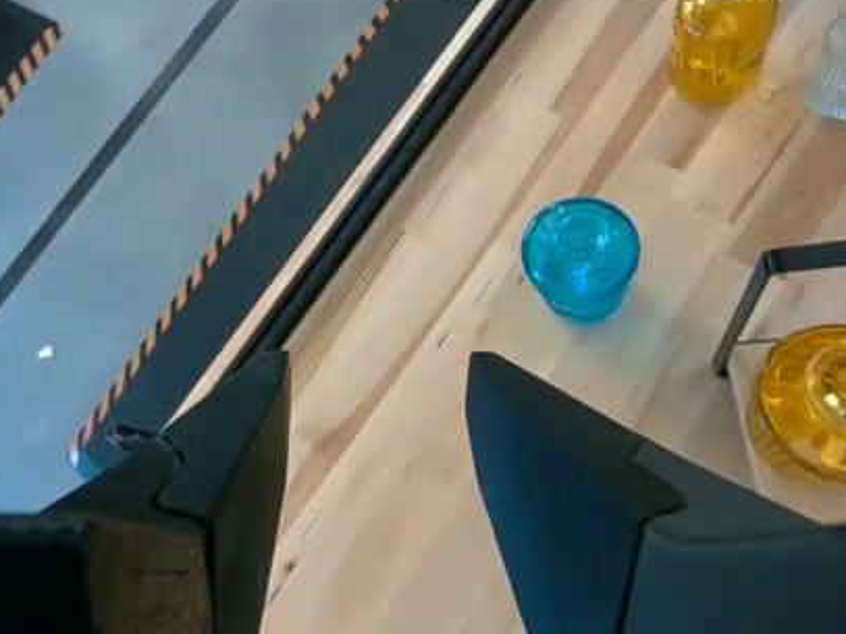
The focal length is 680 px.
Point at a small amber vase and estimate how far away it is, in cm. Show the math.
Position in the image: (726, 11)
Edge pixels: (673, 29), (770, 36)
Size in pixels = sqrt((770 - 673)^2 + (36 - 29)^2) = 97 px
Actual size ≈ 6.1 cm
Distance from the camera = focal length * actual size / size in pixels = 680 * 6.1 / 97 = 42.8 cm
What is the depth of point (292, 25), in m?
1.909
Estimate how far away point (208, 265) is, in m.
1.673
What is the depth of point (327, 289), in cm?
55.8
